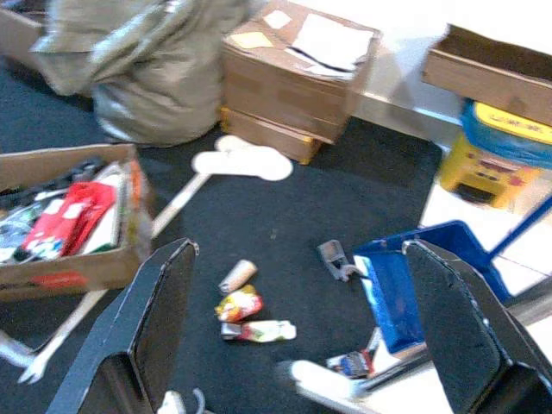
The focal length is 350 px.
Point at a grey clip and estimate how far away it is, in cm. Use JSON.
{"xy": [332, 256], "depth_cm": 87.0}
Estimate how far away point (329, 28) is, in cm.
101.1
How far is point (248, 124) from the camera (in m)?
1.066
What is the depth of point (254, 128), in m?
1.065
